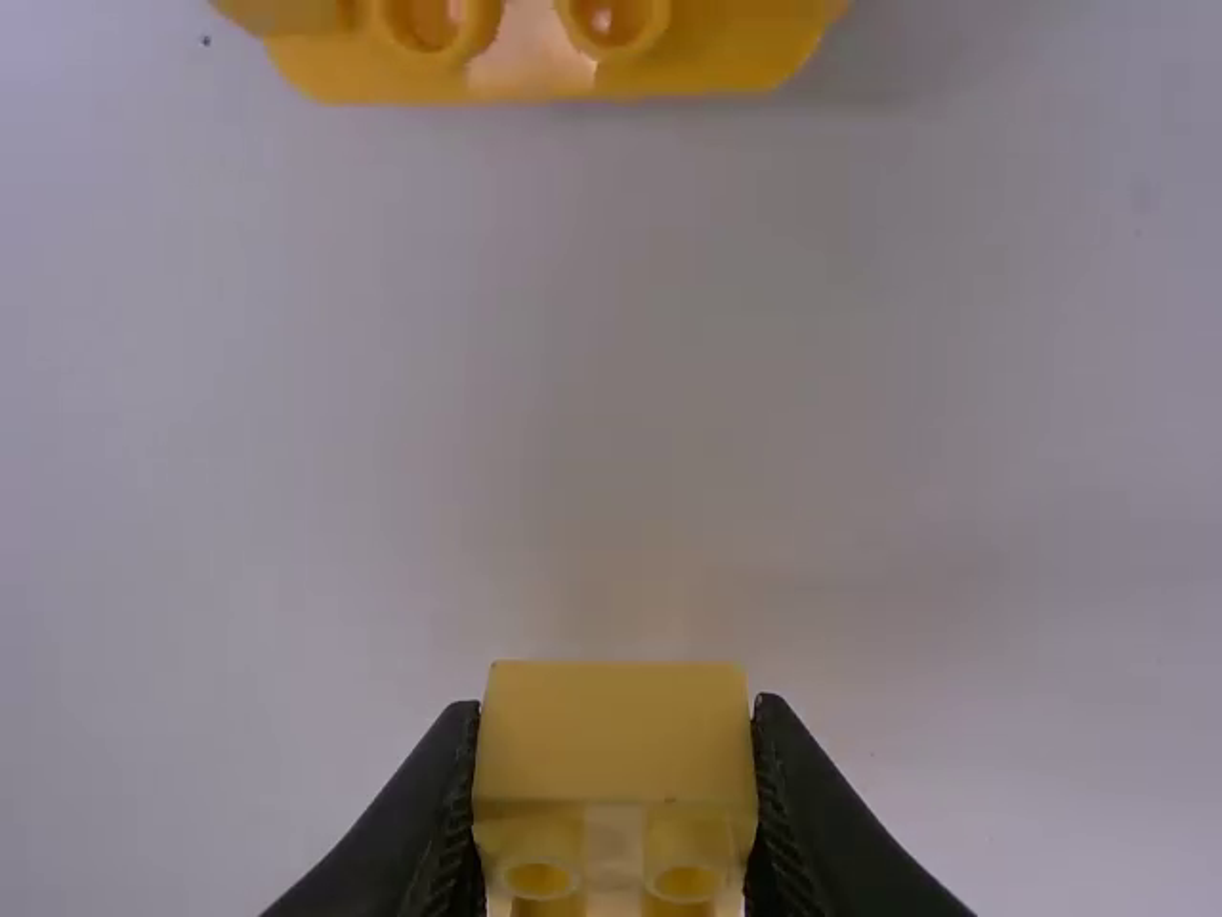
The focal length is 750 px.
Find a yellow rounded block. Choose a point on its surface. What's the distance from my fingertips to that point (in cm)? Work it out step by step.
Where the fingertips would meet: at (618, 742), depth ~ 9.5 cm
Yellow rounded block: at (409, 52), depth ~ 6.7 cm
Forward = object depth - fingertip depth = 6.7 - 9.5 = -2.8 cm
Right of the fingertips ~ -1.9 cm
Down from the fingertips ~ -7.2 cm
Straight-line distance = sqrt(forward**2 + right**2 + down**2) = sqrt((-2.8)**2 + (-1.9)**2 + (-7.2)**2) = 8.0 cm
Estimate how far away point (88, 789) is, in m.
0.177
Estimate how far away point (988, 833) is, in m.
0.146
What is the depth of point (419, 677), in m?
0.141
